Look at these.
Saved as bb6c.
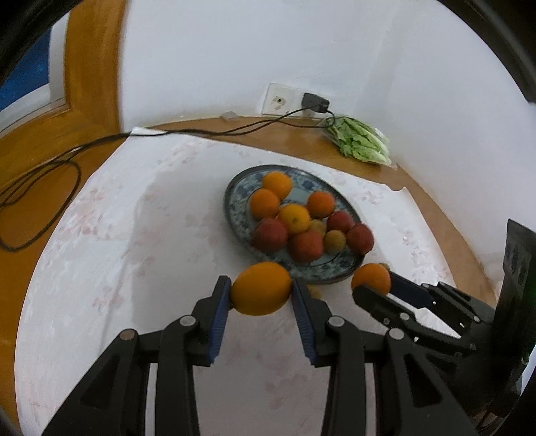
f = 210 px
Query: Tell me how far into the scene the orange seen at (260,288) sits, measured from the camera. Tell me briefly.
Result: Looks like 0.110 metres.
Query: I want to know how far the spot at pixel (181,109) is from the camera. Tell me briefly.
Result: About 0.340 metres.
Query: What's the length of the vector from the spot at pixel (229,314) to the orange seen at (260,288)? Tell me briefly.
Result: It comes to 0.062 metres.
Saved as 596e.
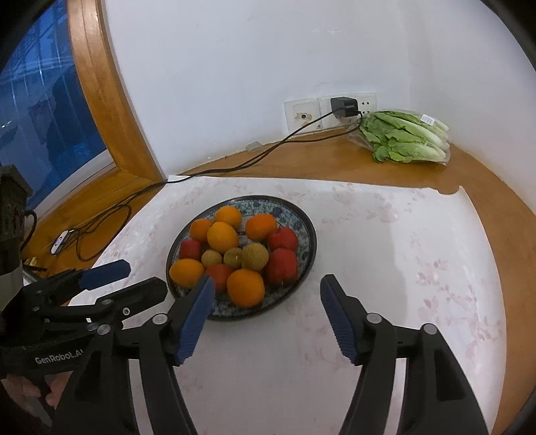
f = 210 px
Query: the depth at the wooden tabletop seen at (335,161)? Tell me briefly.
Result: It's 0.359 metres away.
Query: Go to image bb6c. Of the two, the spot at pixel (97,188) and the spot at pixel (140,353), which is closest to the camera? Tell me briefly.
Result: I'd say the spot at pixel (140,353).
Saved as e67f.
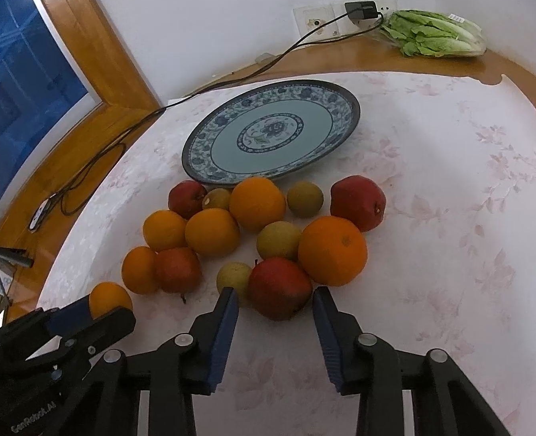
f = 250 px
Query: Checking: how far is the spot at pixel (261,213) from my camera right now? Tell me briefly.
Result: 0.143 metres from the camera.
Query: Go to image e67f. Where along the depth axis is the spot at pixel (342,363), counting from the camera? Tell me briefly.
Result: 0.067 metres or so.
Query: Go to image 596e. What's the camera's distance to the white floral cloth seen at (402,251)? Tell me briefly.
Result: The camera is 0.190 metres from the white floral cloth seen at (402,251).
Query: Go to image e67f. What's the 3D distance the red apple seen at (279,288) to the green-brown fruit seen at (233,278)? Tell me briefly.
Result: That's roughly 0.031 metres.
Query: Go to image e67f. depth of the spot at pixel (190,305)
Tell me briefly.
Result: Roughly 0.147 metres from the viewpoint.
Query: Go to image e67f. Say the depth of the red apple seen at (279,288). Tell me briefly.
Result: Its depth is about 0.107 metres.
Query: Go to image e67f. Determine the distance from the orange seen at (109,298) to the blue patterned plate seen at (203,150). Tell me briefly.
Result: Close to 0.168 metres.
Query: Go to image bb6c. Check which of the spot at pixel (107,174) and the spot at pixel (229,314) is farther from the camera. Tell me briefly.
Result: The spot at pixel (107,174) is further.
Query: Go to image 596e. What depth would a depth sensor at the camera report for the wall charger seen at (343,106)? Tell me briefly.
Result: 0.370 metres, roughly.
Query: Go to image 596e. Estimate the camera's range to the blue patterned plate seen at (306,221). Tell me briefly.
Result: It's about 0.229 metres away.
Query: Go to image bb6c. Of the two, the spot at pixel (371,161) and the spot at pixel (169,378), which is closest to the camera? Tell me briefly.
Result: The spot at pixel (169,378) is closer to the camera.
